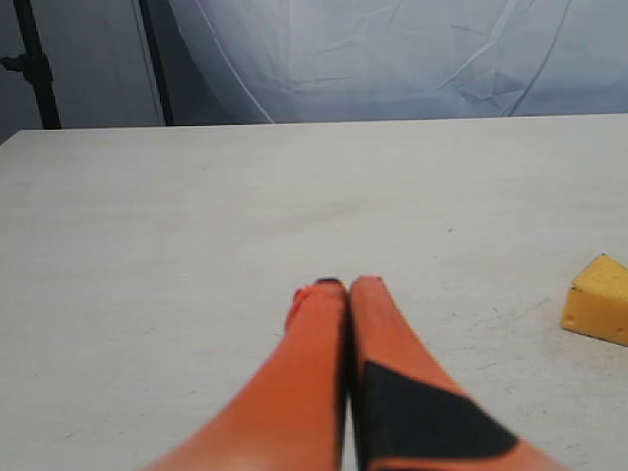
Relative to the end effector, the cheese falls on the right.
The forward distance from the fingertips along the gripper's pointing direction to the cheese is 0.204 metres.
